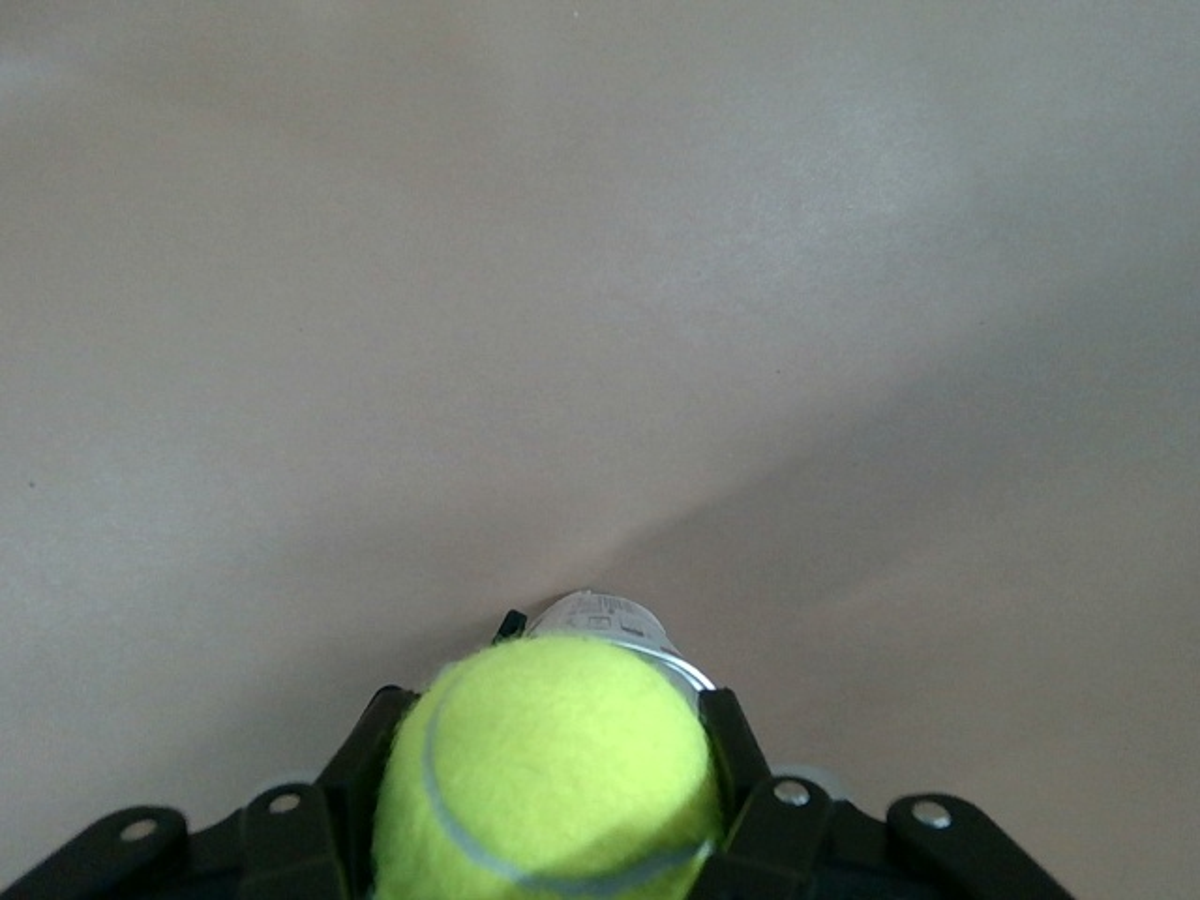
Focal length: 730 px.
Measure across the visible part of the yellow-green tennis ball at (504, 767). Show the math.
Real span ≈ 5.6 cm
Edge pixels: (387, 767), (711, 767)
Span in pixels = 711 - 387 = 324 px
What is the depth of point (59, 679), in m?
0.359
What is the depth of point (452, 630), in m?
0.369
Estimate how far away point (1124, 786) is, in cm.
39.5
